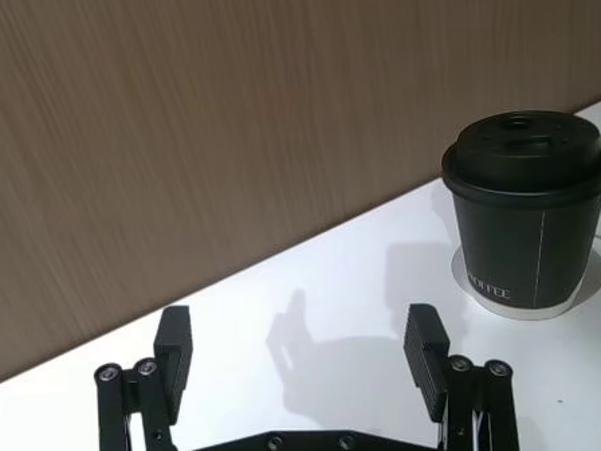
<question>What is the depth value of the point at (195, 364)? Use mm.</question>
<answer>340 millimeters.</answer>
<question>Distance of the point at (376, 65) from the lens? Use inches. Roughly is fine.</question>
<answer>16 inches.</answer>
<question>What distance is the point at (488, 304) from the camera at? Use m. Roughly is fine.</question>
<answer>0.33 meters.</answer>
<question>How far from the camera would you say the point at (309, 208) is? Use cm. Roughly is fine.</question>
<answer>44 centimeters.</answer>
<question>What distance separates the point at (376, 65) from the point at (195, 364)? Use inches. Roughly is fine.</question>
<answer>10 inches.</answer>
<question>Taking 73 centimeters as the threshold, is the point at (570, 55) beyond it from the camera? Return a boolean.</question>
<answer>False</answer>
